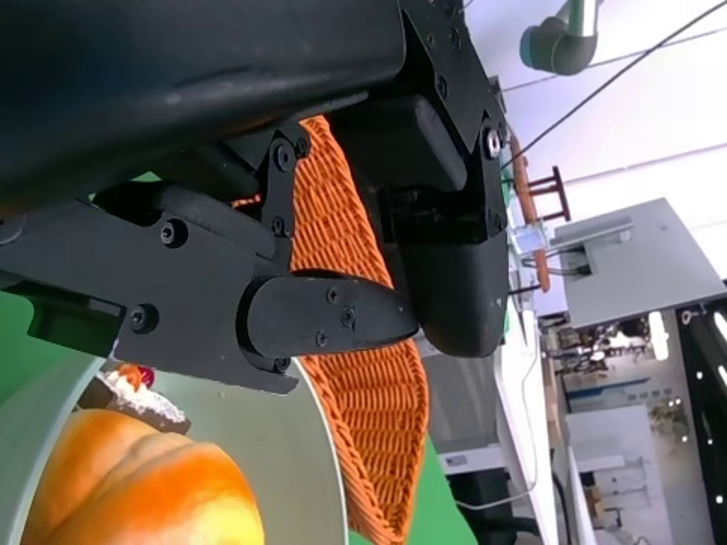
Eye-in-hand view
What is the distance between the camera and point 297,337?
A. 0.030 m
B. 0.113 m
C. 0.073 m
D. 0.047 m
B
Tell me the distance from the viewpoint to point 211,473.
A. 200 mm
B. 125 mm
A
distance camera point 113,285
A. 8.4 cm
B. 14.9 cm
A
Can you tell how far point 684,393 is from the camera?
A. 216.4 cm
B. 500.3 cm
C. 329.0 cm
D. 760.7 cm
B
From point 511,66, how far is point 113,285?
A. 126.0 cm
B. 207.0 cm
B
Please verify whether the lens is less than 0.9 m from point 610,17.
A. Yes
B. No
B
